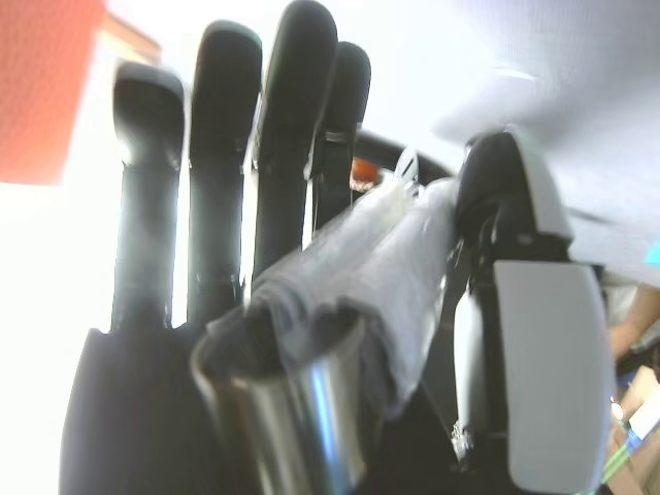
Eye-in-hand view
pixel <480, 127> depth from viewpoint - 7.6in
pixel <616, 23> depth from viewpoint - 3.5in
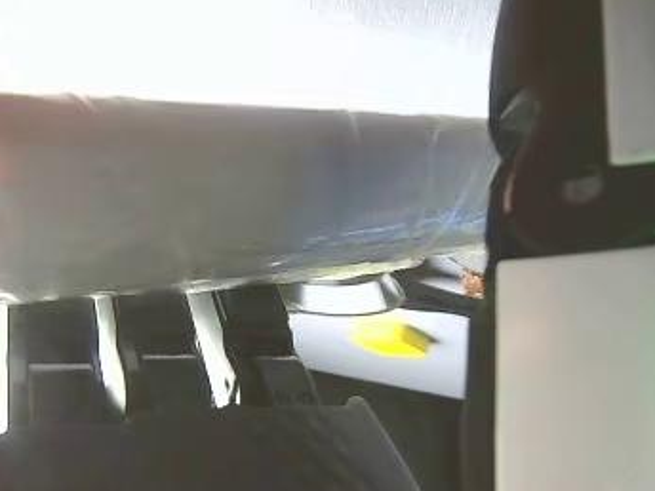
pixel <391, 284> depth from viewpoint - 14.6in
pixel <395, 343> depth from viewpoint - 20.1in
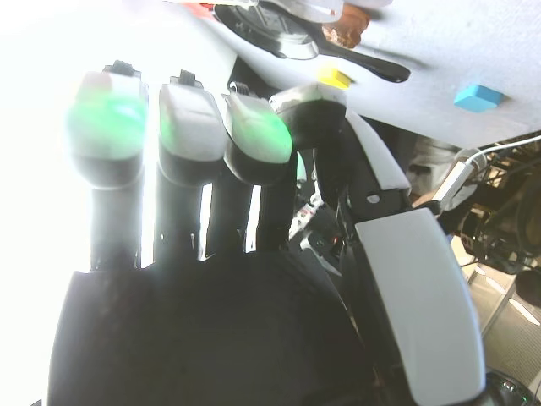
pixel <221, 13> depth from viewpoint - 15.5in
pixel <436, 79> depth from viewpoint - 14.5in
